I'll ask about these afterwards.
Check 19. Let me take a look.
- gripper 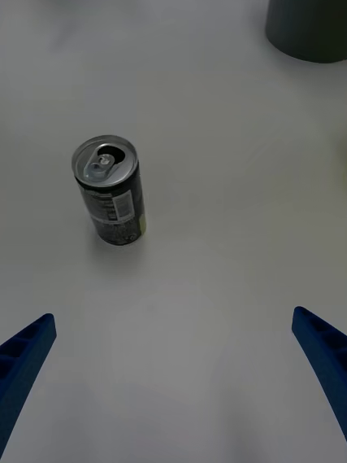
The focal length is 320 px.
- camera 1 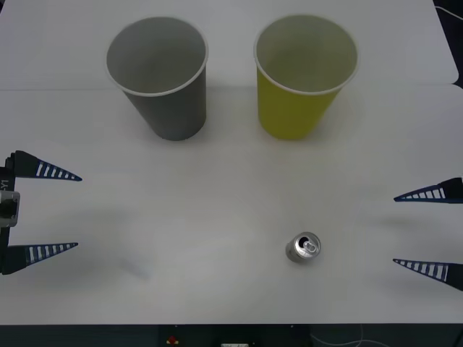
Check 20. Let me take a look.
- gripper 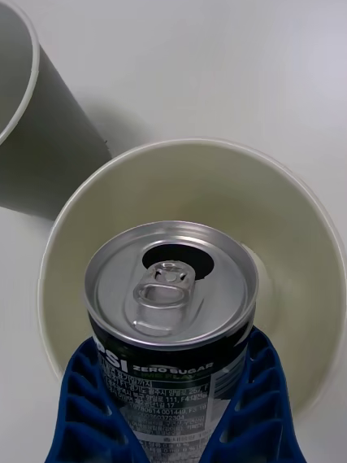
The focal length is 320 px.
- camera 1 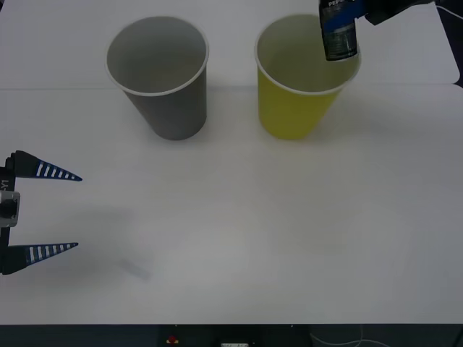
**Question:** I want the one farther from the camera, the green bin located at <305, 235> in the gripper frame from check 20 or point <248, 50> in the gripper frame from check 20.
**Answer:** point <248, 50> in the gripper frame from check 20

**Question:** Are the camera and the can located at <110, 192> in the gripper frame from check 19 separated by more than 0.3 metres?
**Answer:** no

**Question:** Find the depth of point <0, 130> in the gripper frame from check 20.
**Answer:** around 0.441 metres

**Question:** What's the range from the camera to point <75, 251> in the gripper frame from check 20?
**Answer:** around 0.270 metres

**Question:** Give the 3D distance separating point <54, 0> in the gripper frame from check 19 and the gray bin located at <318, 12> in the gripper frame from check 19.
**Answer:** around 0.423 metres

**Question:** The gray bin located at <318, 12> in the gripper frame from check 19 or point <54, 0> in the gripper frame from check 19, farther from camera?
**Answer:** point <54, 0> in the gripper frame from check 19

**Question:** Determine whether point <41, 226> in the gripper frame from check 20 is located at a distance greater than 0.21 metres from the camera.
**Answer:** yes

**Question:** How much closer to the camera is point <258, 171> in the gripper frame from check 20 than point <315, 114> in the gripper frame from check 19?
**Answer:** 0.185 metres

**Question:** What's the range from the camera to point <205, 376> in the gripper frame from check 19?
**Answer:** around 0.263 metres

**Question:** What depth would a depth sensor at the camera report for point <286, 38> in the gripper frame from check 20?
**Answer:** around 0.495 metres

